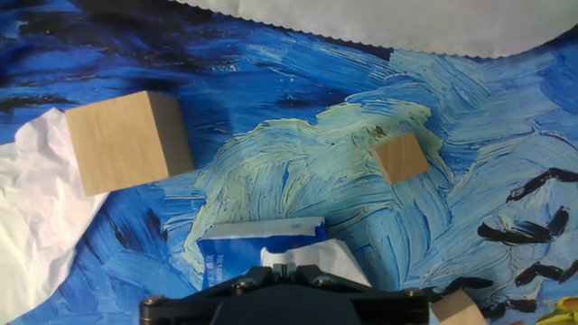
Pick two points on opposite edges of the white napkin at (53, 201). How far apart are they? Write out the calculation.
True size ≈ 15.0 cm
Endpoints: (53, 108), (53, 292)
Apparent size = 292 - 108 = 184 px
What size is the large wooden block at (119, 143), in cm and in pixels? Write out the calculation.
True size ≈ 7.8 cm
Endpoints: (76, 154), (185, 127)
Apparent size = √((185 - 76)² + (154 - 127)²) = 112 px
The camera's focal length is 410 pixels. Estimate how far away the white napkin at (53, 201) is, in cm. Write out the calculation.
Depth = focal length · true size / apparent size = 410 · 15.0 / 184 = 33.4 cm
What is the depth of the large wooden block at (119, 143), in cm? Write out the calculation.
Depth = focal length · true size / apparent size = 410 · 7.8 / 112 = 28.6 cm
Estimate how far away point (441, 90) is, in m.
0.318
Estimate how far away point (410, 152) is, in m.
0.294
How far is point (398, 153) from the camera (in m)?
0.295
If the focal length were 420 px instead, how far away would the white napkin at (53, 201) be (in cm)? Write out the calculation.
Depth = focal length · true size / apparent size = 420 · 15.0 / 184 = 34.2 cm
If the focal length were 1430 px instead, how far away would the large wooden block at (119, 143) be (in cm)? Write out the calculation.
Depth = focal length · true size / apparent size = 1430 · 7.8 / 112 = 99.6 cm
